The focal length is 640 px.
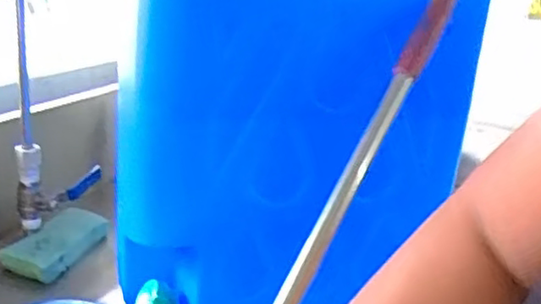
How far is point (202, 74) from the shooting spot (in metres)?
0.53

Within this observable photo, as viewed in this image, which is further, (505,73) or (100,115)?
(505,73)

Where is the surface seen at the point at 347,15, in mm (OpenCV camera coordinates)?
(66, -116, 560)

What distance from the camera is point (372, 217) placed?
61.0 centimetres

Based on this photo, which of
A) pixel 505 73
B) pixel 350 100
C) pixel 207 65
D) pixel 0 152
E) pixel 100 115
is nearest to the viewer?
pixel 207 65

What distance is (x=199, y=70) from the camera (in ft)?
1.72

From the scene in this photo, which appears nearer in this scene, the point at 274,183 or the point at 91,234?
the point at 274,183

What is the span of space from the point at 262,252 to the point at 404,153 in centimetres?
16.4

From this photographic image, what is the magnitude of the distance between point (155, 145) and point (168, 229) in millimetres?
80

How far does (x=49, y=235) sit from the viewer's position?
2.476 ft

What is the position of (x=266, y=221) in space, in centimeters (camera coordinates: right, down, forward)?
(-0.4, 6.3, 57.9)

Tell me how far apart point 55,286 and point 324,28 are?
0.43 metres

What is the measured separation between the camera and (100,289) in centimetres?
78.7

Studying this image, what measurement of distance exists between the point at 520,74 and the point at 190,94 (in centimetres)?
152.7

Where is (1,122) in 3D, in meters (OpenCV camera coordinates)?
(-0.326, -0.036, 0.767)

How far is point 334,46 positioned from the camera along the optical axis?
0.56 meters

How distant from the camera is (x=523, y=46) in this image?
5.901 feet

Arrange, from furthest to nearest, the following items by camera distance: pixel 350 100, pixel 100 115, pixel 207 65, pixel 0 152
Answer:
1. pixel 100 115
2. pixel 0 152
3. pixel 350 100
4. pixel 207 65

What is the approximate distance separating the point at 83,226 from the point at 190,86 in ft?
1.19

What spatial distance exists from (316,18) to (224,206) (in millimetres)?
180

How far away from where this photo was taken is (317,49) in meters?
0.56

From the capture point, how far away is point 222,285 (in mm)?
593

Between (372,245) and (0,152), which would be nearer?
(372,245)
